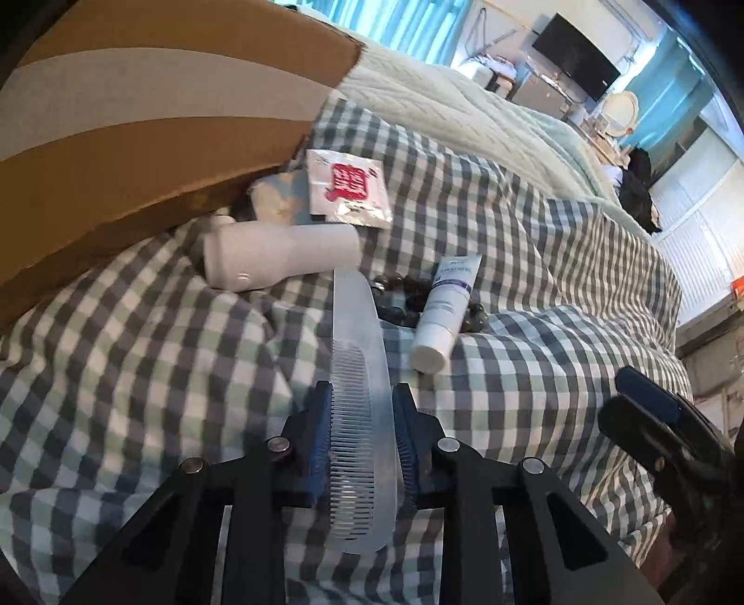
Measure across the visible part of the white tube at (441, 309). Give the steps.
Actual size ≈ 2.4 cm
Edge pixels: (425, 304), (464, 318)
Size in pixels = √((464 - 425)² + (318 - 304)²) = 41 px
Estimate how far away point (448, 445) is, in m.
0.077
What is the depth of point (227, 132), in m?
0.110
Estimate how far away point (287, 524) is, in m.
0.105
